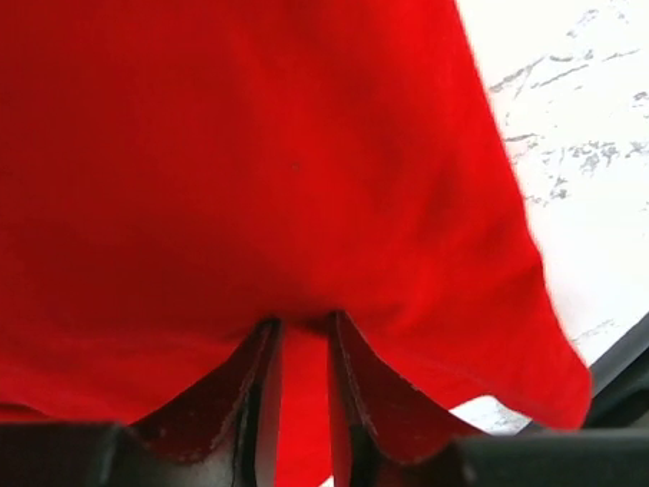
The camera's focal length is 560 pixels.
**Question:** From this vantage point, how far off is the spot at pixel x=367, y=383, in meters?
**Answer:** 0.095 meters, roughly.

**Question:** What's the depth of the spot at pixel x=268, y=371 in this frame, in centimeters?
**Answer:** Estimated at 10.5 centimeters.

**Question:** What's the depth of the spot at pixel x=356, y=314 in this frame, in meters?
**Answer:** Approximately 0.150 meters.

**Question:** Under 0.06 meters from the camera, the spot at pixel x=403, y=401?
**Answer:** No

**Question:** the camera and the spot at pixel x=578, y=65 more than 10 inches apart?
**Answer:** No

